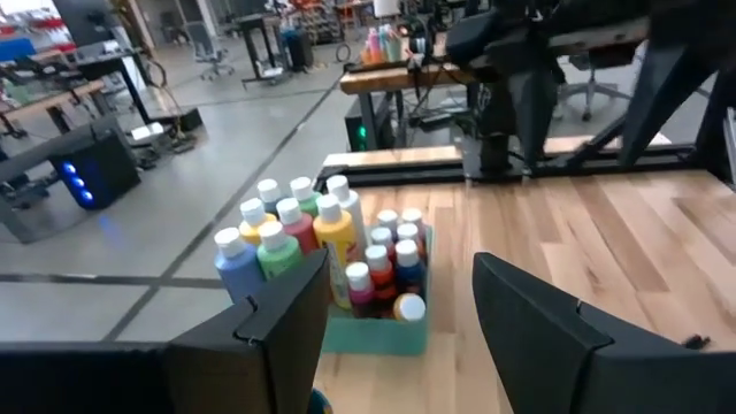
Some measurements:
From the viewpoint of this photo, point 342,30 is 597 cm away.
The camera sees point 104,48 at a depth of 324 cm.
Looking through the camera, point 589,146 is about 68 cm away.
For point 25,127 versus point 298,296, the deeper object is point 25,127.
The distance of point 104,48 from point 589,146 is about 397 cm.
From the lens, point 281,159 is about 315 cm away.
